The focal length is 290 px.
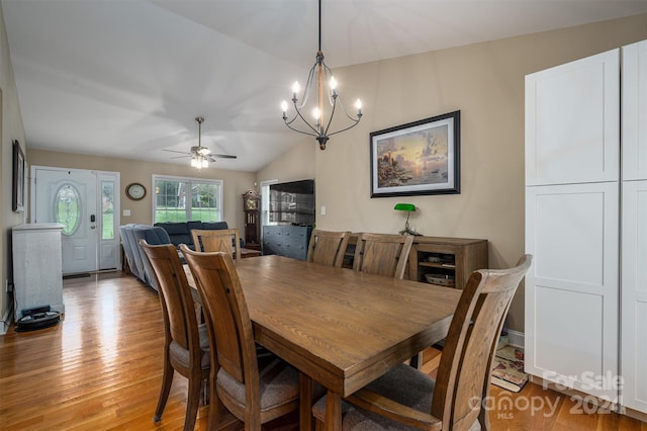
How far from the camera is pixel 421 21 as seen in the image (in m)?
2.45

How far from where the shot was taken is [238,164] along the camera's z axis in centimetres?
710

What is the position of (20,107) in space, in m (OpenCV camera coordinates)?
(-4.16, -1.48, 3.96)

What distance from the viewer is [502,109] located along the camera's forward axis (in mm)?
2621

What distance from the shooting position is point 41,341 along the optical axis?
2.60 m

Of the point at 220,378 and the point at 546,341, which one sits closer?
the point at 220,378

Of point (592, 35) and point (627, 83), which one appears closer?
point (627, 83)

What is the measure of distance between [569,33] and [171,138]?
18.5ft

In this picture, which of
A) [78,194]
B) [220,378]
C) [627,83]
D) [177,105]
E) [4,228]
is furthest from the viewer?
[78,194]

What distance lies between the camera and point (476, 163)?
9.16 ft

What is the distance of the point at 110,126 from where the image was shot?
4.68 metres

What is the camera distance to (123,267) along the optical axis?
5.81 metres

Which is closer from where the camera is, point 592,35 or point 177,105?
point 592,35

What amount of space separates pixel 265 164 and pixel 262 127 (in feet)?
6.40

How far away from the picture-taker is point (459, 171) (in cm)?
290

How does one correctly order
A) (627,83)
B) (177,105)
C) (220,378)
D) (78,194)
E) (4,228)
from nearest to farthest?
(220,378) < (627,83) < (4,228) < (177,105) < (78,194)

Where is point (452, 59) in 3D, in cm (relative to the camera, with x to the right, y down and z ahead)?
(131, -158, 293)

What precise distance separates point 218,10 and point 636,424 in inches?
158

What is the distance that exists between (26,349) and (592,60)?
463 cm

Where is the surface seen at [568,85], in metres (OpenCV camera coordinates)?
(1.51, -0.80, 1.78)

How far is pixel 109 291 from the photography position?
4.23 m

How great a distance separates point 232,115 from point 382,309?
4435mm

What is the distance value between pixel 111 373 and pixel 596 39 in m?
4.34
